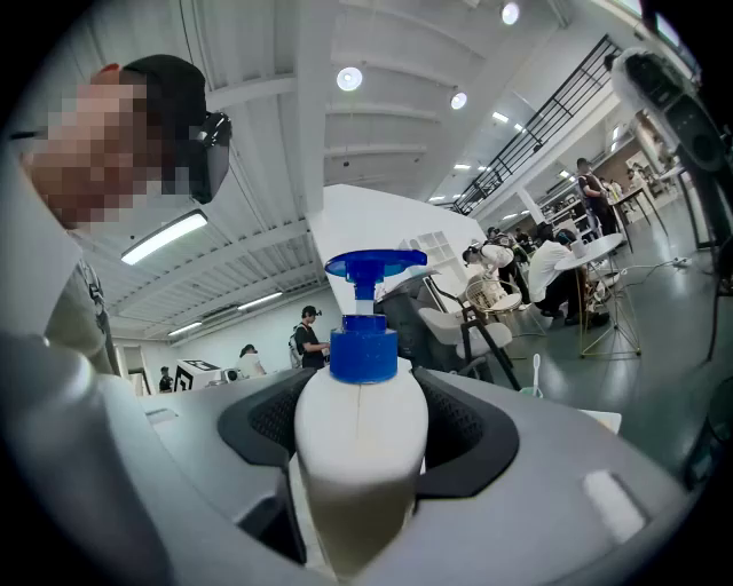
Depth of the spot at (296, 232) from the viewer? Reply in plain English. -> Somewhere near 2.45 meters.
Of the spot at (449, 193) and the bottle at (360, 441), which sits deeper in the scene? Reply in plain English. -> The spot at (449, 193), by depth.
closer one? the spot at (407, 347) / the spot at (235, 224)
Reply in plain English. -> That's the spot at (407, 347).
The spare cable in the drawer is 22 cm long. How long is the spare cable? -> The spare cable is 22 cm long.
If you measured straight from the spot at (372, 237) to the bottle at (360, 441) with a ruler, what would you get? Reply in plain English. -> About 3.17 meters.
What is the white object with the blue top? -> It is a pump bottle.
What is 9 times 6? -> 9 times 6 is 54.
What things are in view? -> In view are a pump bottle, gripper jaws, people, chairs, tables, ceiling lights, a railing and a toothbrush.
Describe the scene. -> A gripper with dark pads is around a white bottle in a large, bright indoor space. Several people are standing or sitting in the background among tables and chairs. The ceiling is white with lights, and a railing runs along an upper level on the right.
